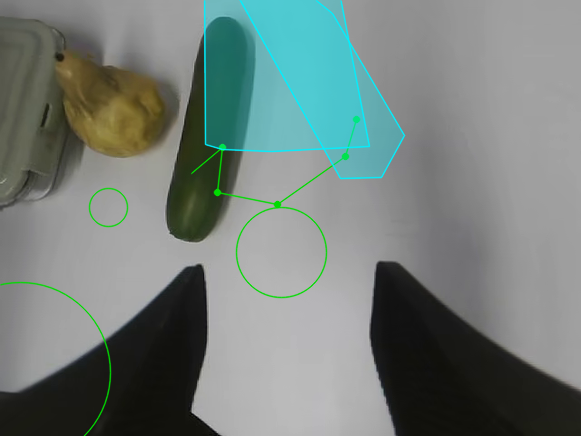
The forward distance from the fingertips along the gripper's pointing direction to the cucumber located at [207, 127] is 0.222 m.
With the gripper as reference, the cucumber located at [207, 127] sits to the left.
